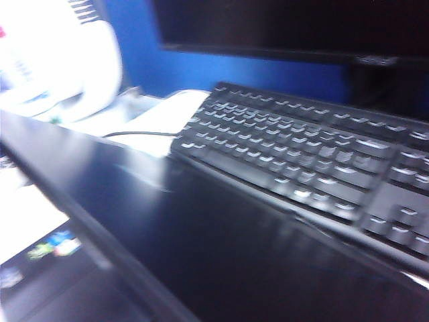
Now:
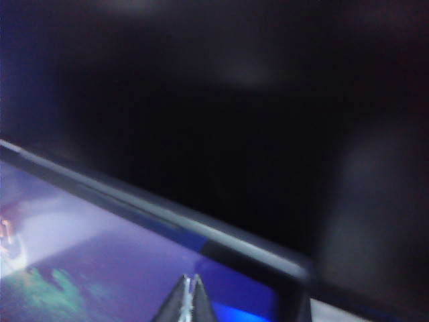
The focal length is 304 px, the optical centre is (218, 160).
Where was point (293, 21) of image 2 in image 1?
out of view
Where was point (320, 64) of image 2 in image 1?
out of view
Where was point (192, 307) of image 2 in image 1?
moved
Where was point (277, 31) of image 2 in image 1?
out of view
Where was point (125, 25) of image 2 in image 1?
out of view
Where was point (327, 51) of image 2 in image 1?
out of view
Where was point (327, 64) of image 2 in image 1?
out of view
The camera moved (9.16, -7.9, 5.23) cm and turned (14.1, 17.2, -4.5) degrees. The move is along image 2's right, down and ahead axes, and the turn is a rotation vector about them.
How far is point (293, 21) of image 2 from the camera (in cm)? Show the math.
In image 1: out of view, so can't triangulate
Depth ~ 17.4 cm
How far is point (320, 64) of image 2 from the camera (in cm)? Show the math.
In image 1: out of view, so can't triangulate
Depth ~ 17.7 cm
